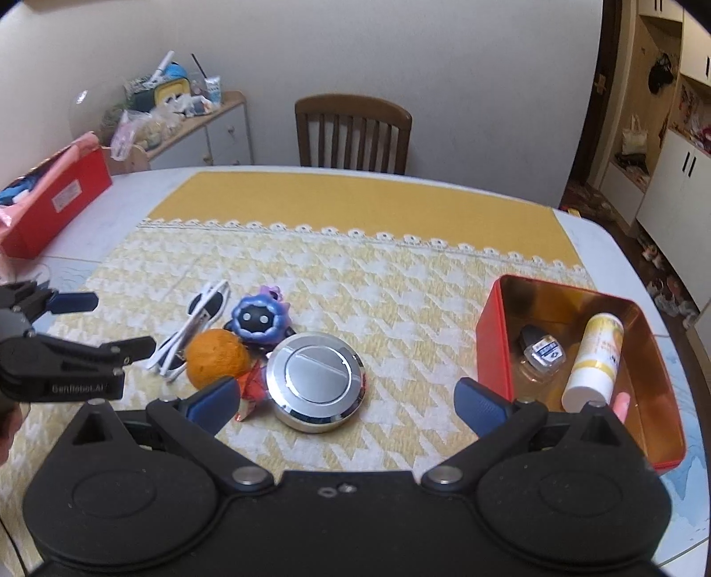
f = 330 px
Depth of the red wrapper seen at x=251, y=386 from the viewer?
21.9 cm
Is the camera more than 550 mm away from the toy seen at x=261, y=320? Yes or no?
No
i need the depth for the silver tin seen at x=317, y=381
23.0 cm
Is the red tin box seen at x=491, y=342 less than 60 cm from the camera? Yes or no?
Yes
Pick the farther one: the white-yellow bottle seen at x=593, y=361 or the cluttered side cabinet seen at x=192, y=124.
The cluttered side cabinet
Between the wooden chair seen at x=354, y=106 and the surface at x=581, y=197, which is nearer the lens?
The wooden chair seen at x=354, y=106
